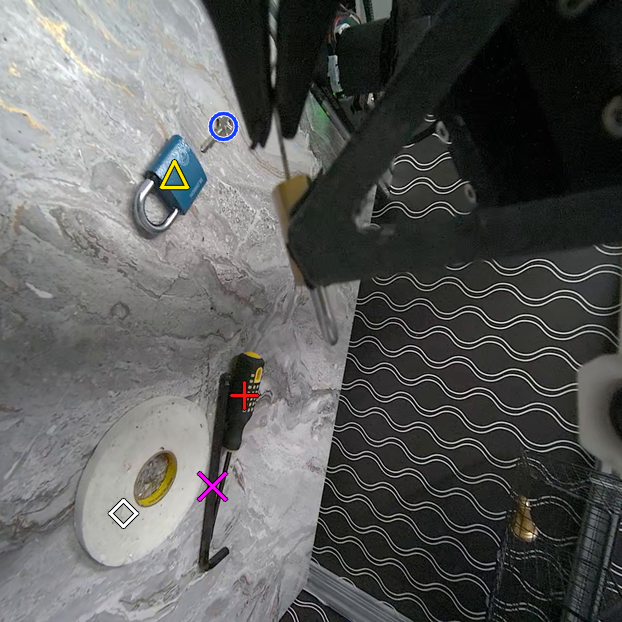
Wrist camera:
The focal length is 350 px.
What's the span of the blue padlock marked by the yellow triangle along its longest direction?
65 millimeters
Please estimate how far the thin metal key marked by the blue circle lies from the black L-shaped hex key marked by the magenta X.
309 millimeters
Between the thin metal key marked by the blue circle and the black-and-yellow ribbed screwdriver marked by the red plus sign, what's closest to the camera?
the thin metal key
